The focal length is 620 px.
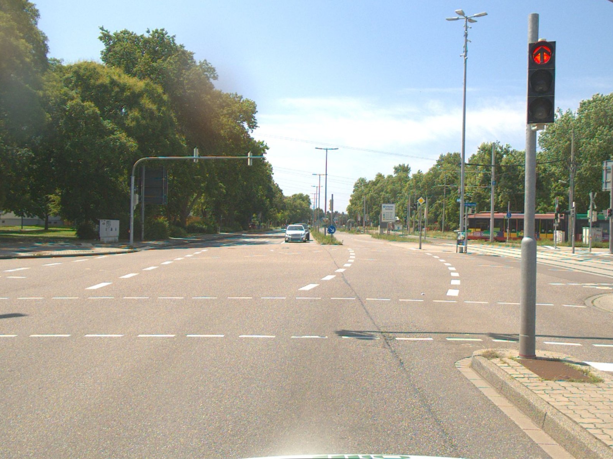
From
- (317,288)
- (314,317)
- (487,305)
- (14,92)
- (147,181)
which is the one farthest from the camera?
(147,181)

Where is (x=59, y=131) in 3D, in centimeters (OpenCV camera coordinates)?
(-1857, -705, 4717)

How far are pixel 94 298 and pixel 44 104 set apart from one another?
3012cm

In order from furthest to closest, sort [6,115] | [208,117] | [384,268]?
1. [208,117]
2. [6,115]
3. [384,268]

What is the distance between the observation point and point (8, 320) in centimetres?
970

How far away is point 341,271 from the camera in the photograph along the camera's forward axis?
2032cm

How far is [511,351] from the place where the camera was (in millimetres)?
6861

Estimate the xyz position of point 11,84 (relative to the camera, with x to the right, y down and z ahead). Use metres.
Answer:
(-16.57, -7.77, 35.38)

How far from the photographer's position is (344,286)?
49.7 feet

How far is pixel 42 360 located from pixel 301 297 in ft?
20.9

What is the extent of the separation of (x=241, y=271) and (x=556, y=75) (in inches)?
569

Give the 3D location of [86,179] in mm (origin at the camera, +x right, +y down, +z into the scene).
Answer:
(-14304, -3128, 40824)

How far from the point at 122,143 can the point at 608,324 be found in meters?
33.2

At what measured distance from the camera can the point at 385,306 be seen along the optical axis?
11515 millimetres

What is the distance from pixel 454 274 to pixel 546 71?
1412 cm

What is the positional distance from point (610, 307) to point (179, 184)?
55.8 metres

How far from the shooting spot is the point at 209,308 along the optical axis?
1098 cm

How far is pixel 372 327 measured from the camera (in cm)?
918

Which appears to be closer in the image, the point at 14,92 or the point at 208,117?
the point at 14,92

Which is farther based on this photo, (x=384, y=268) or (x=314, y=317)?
(x=384, y=268)

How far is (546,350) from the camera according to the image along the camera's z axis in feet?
22.6

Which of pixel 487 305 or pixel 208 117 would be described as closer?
pixel 487 305

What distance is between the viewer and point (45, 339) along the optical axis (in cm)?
807
